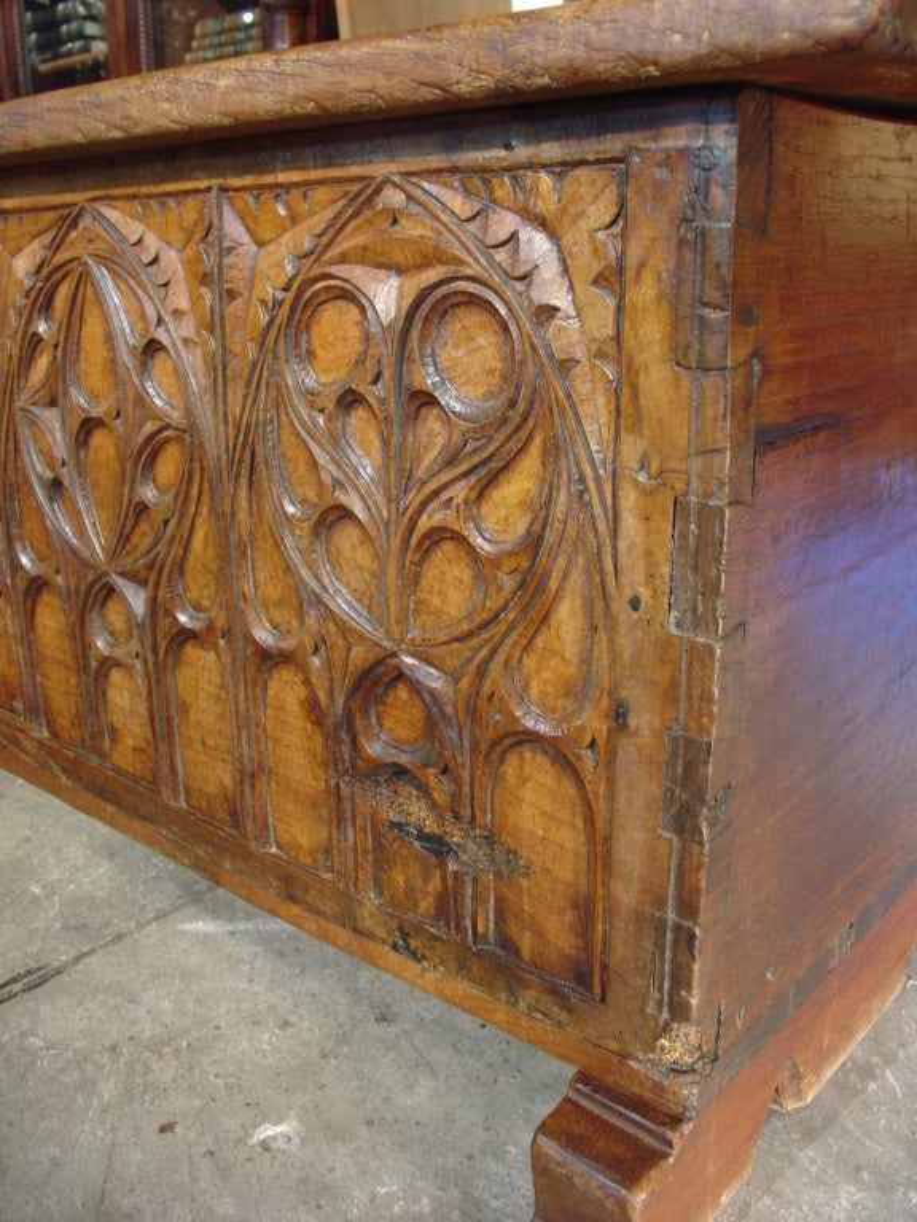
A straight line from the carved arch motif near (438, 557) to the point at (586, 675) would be 11 centimetres long.
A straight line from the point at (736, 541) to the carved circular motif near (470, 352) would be 18 centimetres long.
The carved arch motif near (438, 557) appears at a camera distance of 99 centimetres.
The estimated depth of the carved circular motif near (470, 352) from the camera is 96 centimetres.
